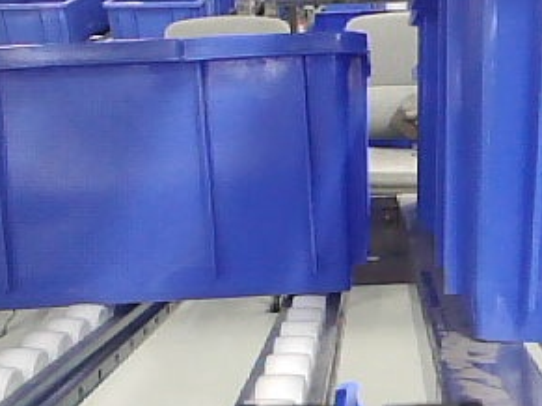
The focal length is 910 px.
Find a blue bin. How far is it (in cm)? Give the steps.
Location: (120, 170)
Opposite edges: (92, 44), (106, 300)
Apparent size = √((106 - 92)² + (300 - 44)²) = 256 px
True size ≈ 17.2 cm
Distance from the camera = focal length × true size / apparent size = 910 × 17.2 / 256 = 61.1 cm
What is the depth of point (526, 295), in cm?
39.0
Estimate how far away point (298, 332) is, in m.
0.545
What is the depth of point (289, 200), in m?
0.602
